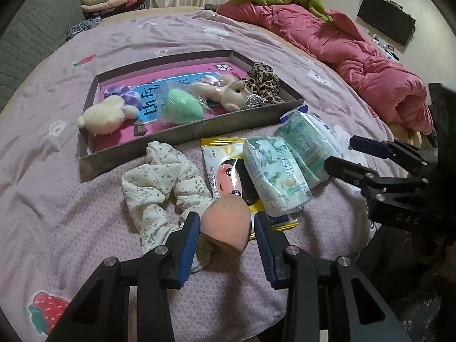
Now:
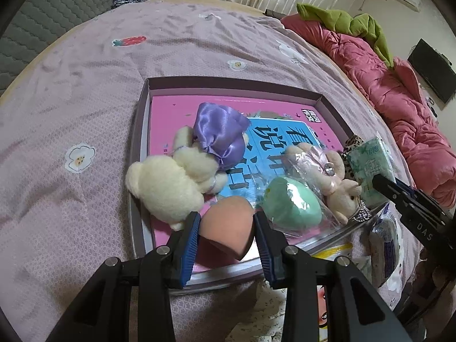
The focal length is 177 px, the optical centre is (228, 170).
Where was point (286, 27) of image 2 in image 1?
[219, 14]
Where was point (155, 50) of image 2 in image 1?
[102, 60]
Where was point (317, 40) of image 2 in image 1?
[251, 17]
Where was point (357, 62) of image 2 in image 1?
[291, 25]
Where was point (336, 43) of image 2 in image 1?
[269, 15]
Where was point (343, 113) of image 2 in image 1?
[262, 61]
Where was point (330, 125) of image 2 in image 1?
[241, 68]
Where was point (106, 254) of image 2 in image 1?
[68, 169]
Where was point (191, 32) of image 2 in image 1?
[129, 41]
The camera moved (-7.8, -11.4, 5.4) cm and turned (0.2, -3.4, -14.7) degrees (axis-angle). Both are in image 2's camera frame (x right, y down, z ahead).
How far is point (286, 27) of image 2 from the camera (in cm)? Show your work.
In image 1: (219, 14)
Lens distortion: too large to triangulate
Estimated depth ≈ 70.4 cm
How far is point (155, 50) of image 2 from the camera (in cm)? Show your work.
In image 1: (102, 60)
Lens distortion: too large to triangulate
Estimated depth ≈ 25.3 cm
